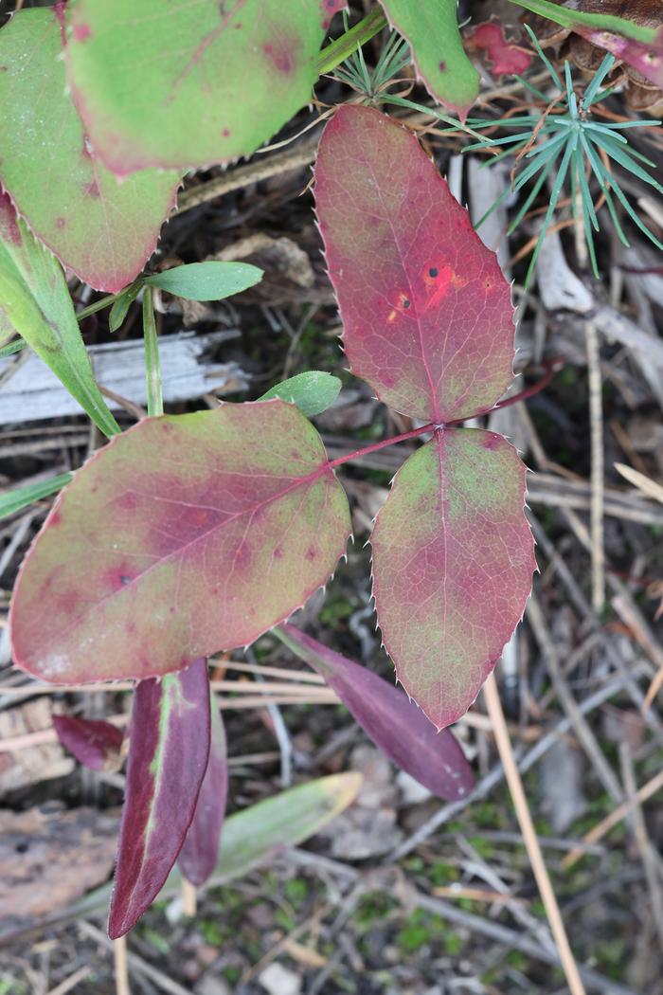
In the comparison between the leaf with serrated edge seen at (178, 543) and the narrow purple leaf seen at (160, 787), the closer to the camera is the leaf with serrated edge.
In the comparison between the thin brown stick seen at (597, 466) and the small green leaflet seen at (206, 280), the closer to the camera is the small green leaflet.
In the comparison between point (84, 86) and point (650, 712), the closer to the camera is point (84, 86).
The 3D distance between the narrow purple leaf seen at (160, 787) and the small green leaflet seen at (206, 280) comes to 8.0 cm.
